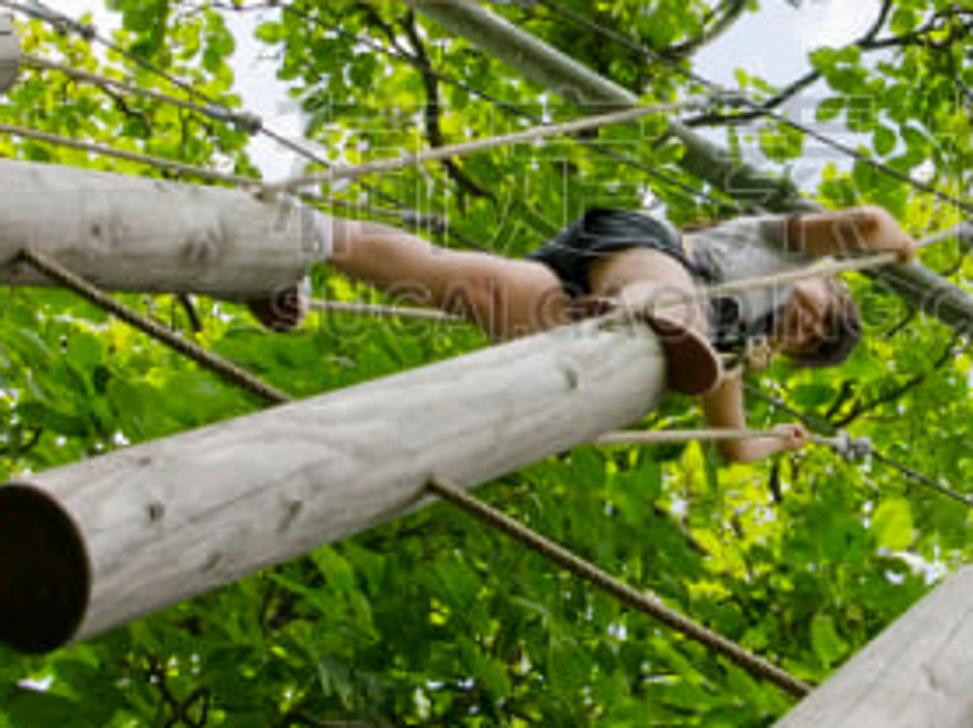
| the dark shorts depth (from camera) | 11.8 ft |
